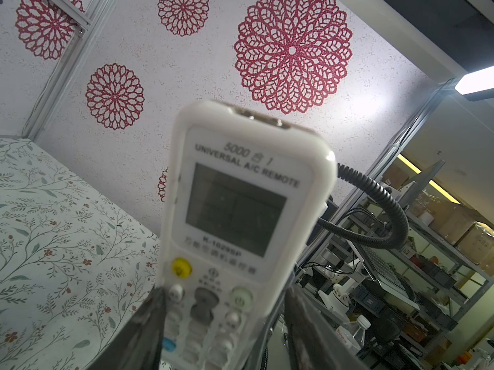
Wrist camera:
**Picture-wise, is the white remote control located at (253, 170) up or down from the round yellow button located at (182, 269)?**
Up

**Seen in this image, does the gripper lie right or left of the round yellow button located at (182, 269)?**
Right

